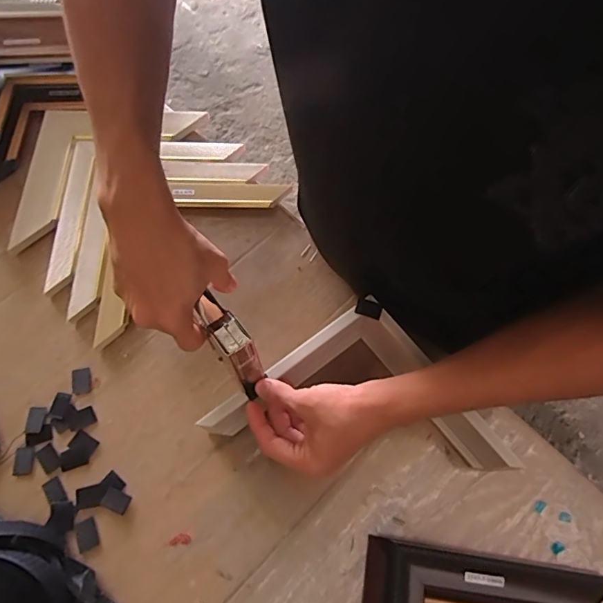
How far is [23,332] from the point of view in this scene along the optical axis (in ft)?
1.58

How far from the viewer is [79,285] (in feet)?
1.58

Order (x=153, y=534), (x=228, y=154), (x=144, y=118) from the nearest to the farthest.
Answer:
(x=144, y=118)
(x=153, y=534)
(x=228, y=154)

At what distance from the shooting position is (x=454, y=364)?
1.097ft

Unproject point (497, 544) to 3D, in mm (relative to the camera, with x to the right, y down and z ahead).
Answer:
(197, 245, 454)

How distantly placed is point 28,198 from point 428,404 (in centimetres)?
48.8

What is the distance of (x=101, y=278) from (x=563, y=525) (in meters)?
0.52

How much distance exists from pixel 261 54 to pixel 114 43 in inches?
65.89

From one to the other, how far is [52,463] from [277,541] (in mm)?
223

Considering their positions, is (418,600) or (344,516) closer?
(418,600)

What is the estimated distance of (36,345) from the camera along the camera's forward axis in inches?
18.72

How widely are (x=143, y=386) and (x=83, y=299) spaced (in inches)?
4.45

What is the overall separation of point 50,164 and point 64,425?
1.017ft

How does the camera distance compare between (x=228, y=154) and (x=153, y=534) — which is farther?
(x=228, y=154)

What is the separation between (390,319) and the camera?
437 millimetres

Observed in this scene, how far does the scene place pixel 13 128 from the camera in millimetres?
551

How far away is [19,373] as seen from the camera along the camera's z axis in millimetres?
459

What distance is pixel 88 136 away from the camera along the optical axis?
56.2 cm

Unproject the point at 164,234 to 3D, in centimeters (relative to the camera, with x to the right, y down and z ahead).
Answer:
(-9.8, -4.8, 32.3)

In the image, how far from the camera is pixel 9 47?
540 mm

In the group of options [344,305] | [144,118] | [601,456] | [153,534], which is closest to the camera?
[144,118]

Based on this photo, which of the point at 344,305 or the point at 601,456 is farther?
the point at 601,456

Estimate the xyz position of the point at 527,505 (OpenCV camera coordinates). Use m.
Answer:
(0.226, 0.204, 0.451)
